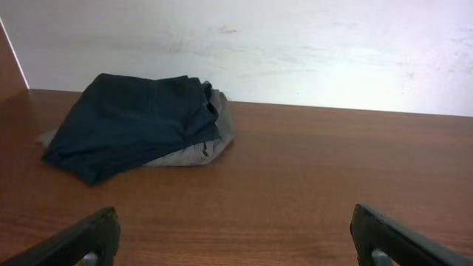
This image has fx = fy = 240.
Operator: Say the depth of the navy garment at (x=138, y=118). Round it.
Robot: 40 cm.
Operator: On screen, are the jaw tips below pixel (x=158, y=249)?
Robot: No.
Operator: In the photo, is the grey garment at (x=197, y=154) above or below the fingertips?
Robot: Above.
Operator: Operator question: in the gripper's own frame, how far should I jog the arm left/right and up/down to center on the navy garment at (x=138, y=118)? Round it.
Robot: 16 cm to the left; 8 cm down.
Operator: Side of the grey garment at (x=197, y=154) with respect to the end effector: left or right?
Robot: Left.
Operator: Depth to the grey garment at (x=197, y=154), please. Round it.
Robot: 37 cm.
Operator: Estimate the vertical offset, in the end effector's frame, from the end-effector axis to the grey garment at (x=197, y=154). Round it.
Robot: 12 cm down.
